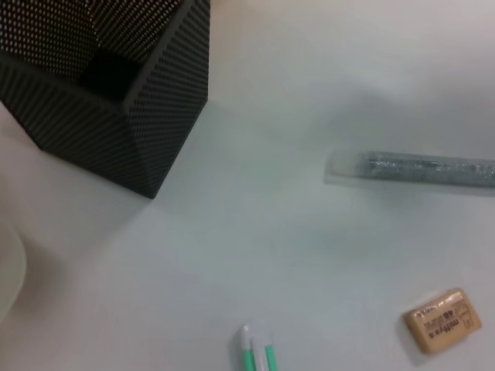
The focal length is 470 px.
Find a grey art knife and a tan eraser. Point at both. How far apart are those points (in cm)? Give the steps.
Grey art knife: pixel (418, 168), depth ≈ 26.4 cm
Tan eraser: pixel (443, 321), depth ≈ 23.8 cm
Gap across the image ≈ 7.7 cm
Depth gap = 26.4 - 23.8 = 2.6 cm
Total distance = √(gap across the image² + depth gap²) = √(7.7² + 2.6²) = 8.1 cm
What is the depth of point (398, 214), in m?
0.265
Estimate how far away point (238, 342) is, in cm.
23.7
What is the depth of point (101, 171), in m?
0.250
